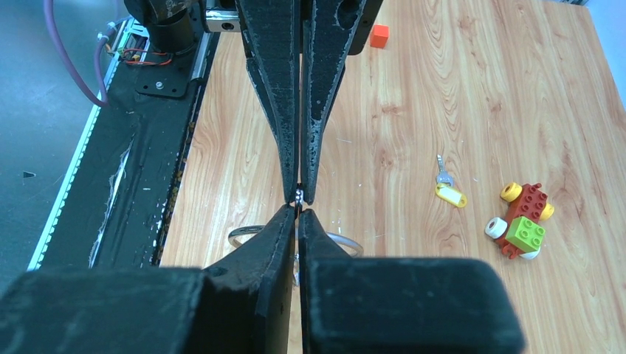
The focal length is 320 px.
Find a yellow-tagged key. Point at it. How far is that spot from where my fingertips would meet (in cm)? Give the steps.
Where the fingertips would meet: at (297, 213), depth ≈ 14.9 cm
Yellow-tagged key: at (446, 192), depth ≈ 44.2 cm
Ahead = object depth - fingertip depth = 44.2 - 14.9 = 29.3 cm
Right of the fingertips ≈ 19.8 cm
Down from the fingertips ≈ 0.6 cm
Total distance = sqrt(ahead^2 + right^2 + down^2) = sqrt(29.3^2 + 19.8^2 + 0.6^2) = 35.4 cm
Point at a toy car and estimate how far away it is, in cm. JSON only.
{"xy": [516, 231], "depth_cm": 38.5}
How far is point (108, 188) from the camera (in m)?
0.393
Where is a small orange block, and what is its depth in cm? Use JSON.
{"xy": [379, 36], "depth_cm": 52.0}
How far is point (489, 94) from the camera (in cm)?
52.6
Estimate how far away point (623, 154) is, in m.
0.509
